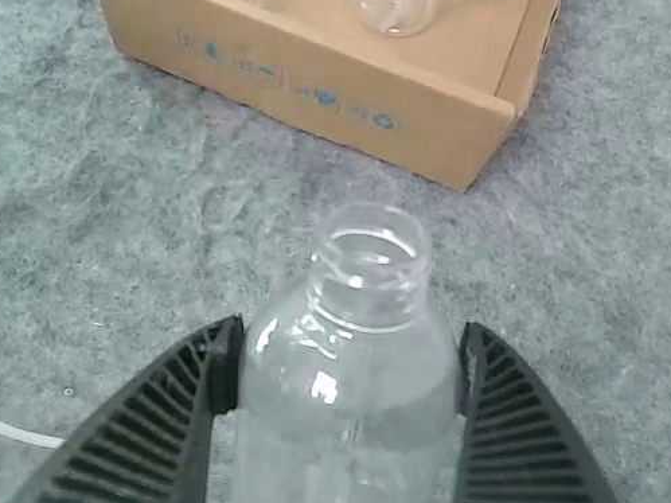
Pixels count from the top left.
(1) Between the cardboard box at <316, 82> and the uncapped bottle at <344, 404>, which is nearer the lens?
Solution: uncapped bottle
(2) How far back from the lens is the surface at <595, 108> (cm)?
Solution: 26.1
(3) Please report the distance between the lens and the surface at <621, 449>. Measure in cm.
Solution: 20.8
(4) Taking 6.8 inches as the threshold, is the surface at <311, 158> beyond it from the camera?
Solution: yes
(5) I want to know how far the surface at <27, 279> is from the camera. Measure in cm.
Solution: 20.9
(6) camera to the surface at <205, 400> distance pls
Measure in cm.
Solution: 11.0
